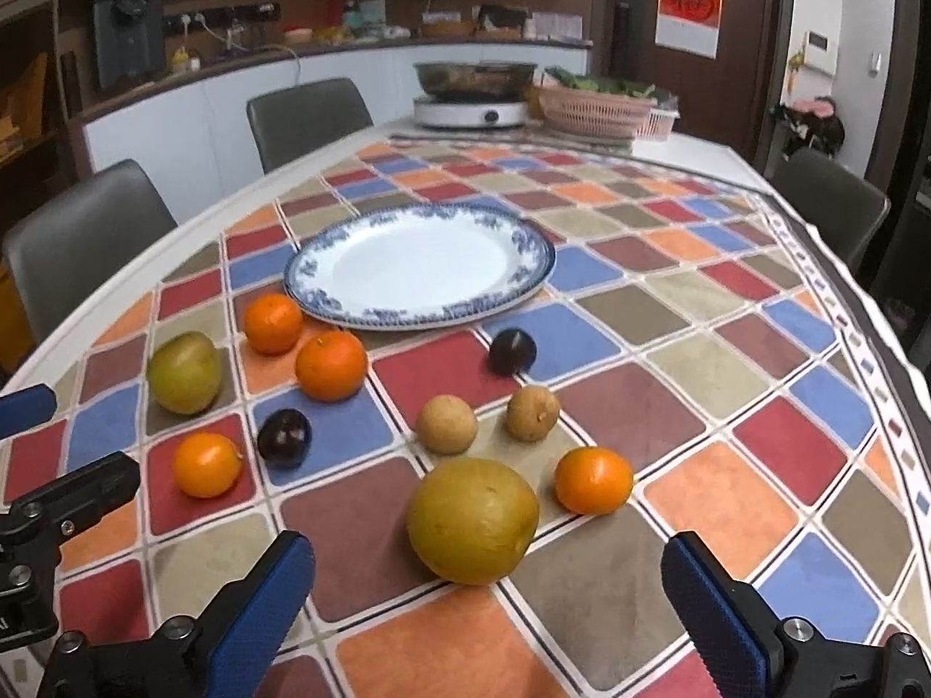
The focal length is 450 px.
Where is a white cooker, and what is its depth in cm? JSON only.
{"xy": [470, 116], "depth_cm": 71.9}
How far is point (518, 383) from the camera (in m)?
0.251
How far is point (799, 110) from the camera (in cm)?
133.0
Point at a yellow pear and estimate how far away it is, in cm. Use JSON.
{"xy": [473, 520], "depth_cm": 14.3}
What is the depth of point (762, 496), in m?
0.197
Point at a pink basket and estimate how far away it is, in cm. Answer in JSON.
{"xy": [596, 111], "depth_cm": 65.0}
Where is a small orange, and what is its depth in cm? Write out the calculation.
Position in the image: (592, 479)
Edge pixels: (552, 481), (634, 481)
Apparent size = 634 - 552 = 82 px
Physical size ≈ 3.5 cm
Distance = focal length · physical size / apparent size = 450 · 3.5 / 82 = 19.2 cm
